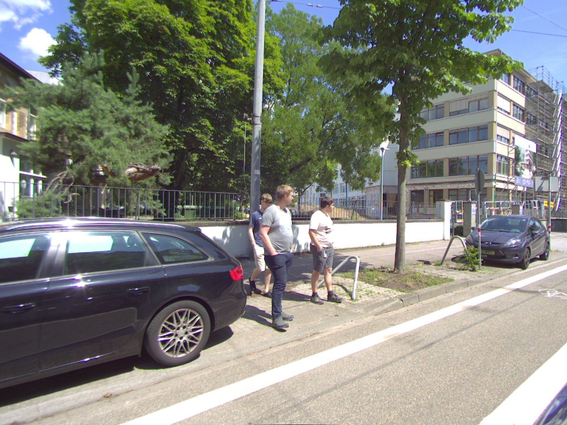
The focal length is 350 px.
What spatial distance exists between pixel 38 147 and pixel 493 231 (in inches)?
534

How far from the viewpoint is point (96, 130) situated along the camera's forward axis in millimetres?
11234

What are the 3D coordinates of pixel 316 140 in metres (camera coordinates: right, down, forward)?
(1.75, -3.67, 18.53)

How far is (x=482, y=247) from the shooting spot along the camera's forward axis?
9.44m

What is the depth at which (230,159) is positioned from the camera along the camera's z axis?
63.0 ft

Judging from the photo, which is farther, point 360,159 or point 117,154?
point 360,159

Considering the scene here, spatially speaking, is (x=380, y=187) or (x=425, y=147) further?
(x=380, y=187)

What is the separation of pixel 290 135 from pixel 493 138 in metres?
36.9

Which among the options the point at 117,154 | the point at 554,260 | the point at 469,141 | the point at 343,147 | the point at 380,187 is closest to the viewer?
the point at 117,154

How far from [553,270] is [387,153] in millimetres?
58340

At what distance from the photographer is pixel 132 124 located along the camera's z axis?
1321cm

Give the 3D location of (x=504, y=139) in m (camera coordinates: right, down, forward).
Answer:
(28.99, -9.27, 44.98)

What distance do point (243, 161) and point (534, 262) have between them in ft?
46.0

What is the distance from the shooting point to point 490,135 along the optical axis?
1705 inches

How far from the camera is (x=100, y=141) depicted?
1035 centimetres

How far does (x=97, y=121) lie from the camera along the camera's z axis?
11128 mm

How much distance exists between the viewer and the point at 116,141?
35.2 ft

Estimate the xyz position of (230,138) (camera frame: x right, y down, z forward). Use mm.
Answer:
(-2691, -3608, 17951)

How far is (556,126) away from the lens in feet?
174

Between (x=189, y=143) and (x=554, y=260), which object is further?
(x=189, y=143)

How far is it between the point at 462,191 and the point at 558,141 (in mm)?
17502

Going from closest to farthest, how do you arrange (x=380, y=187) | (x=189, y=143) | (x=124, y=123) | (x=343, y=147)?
(x=124, y=123) < (x=189, y=143) < (x=343, y=147) < (x=380, y=187)

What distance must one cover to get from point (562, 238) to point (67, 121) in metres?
25.2
